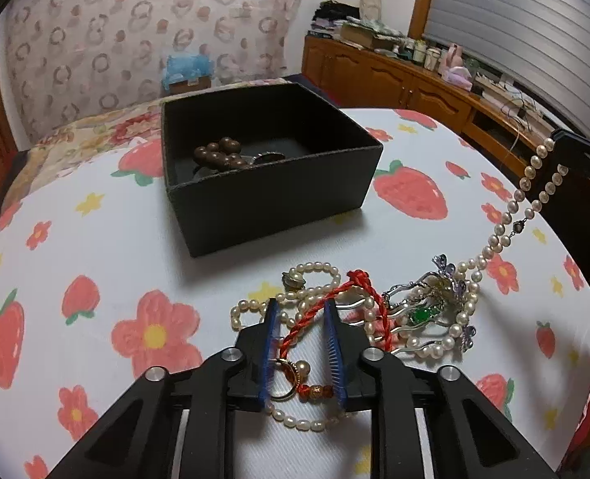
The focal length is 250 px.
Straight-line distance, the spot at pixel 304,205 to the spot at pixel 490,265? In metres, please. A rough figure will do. Roughly 0.16 metres in a straight line.
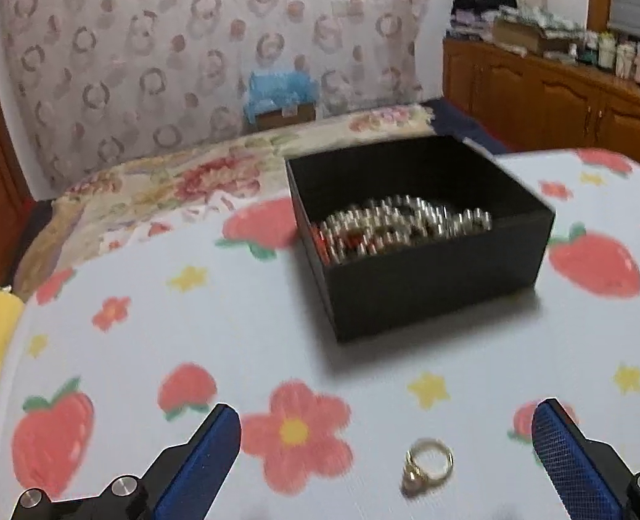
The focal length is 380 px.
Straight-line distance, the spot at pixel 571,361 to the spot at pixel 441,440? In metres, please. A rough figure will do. Roughly 0.08 metres in a straight line.
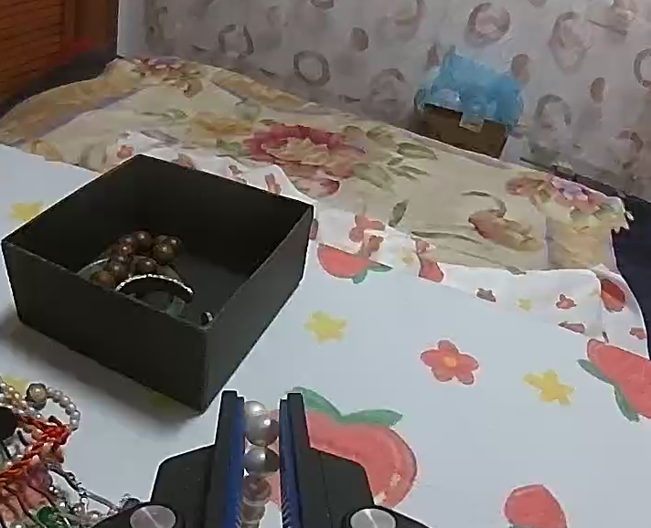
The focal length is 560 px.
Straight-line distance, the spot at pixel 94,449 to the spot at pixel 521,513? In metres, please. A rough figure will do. Roughly 0.21 metres in a straight line.
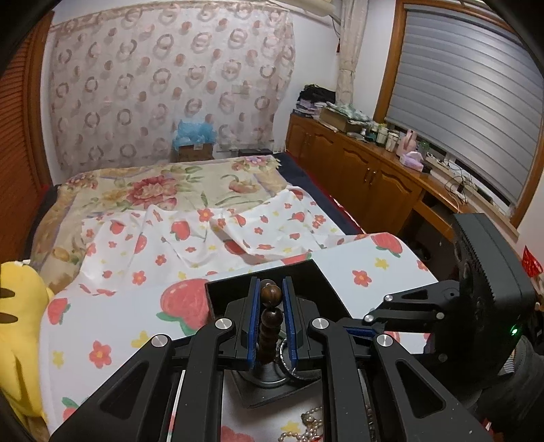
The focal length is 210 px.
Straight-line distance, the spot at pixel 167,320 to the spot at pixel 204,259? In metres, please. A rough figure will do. Roughly 0.40 metres in a straight line.
